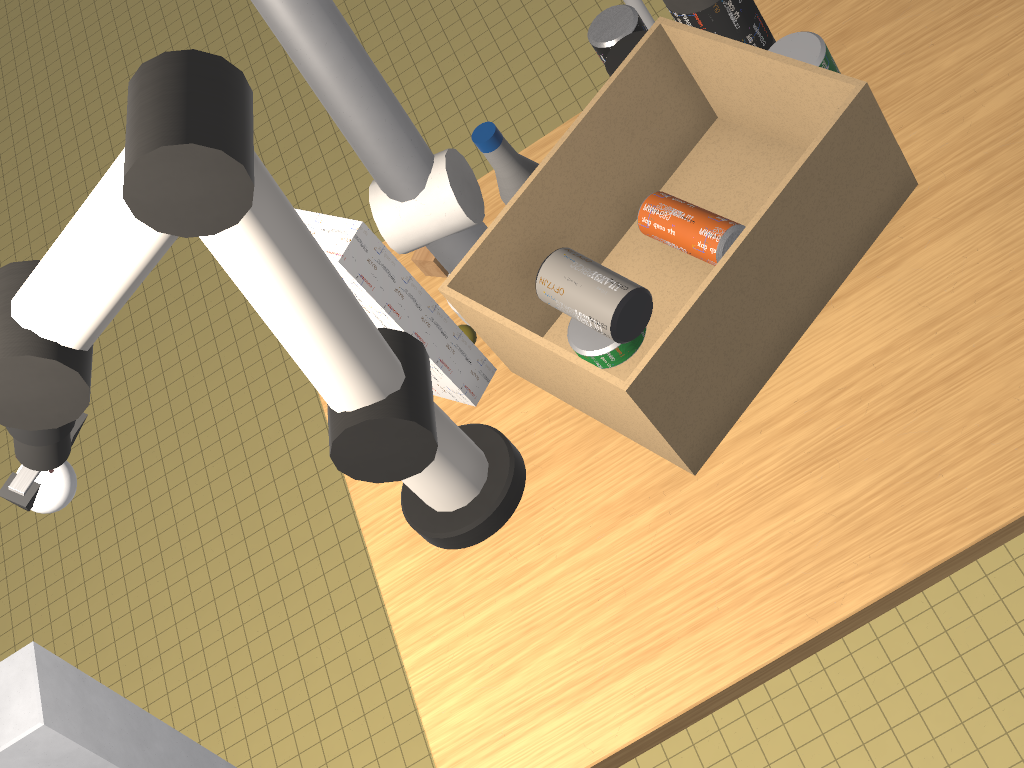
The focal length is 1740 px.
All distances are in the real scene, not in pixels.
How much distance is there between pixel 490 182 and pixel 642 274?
30.6cm

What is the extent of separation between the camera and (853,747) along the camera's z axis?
2480 millimetres

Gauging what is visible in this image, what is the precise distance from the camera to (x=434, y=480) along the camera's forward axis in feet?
6.023

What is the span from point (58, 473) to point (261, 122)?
2.295 m

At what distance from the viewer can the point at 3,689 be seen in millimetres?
2460

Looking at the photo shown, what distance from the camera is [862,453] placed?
5.616ft

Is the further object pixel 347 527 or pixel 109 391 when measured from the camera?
pixel 109 391

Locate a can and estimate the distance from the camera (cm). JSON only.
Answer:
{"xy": [594, 295], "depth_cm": 185.5}

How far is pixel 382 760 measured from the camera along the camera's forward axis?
2.868 m

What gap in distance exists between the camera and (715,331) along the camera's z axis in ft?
5.672

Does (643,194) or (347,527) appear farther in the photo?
(347,527)

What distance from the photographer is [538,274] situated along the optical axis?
190.3 centimetres

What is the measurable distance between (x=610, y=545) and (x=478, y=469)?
0.565 ft

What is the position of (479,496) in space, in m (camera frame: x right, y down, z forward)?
(-0.035, 0.122, 1.875)

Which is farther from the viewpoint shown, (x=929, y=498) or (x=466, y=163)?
(x=466, y=163)

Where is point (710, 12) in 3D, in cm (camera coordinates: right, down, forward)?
(22.2, -41.5, 193.9)

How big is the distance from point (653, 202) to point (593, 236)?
8.4 cm

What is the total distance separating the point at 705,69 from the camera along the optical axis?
6.429ft
